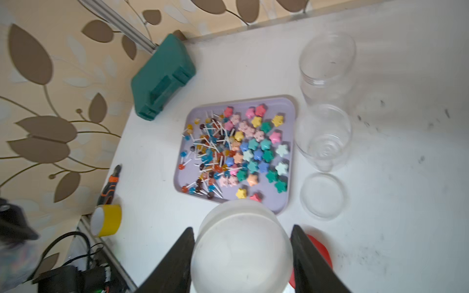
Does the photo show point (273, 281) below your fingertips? Yes.
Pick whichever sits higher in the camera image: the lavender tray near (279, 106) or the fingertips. In the camera image, the lavender tray near (279, 106) appears higher than the fingertips.
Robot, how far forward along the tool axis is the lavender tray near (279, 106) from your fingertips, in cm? Approx. 28.5 cm.
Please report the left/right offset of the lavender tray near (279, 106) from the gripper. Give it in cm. Estimate: 8.4 cm to the right.
